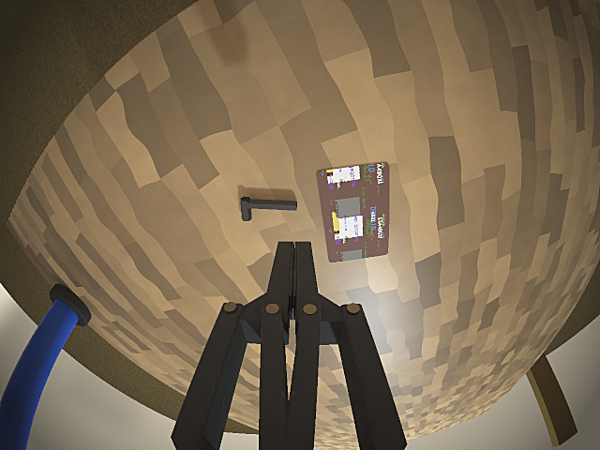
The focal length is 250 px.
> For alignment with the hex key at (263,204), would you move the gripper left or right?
Left for the hex key at (263,204).
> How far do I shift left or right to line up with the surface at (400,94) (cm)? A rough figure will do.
For the surface at (400,94): 7cm to the right.
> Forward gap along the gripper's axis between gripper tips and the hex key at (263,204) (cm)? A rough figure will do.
6cm forward.
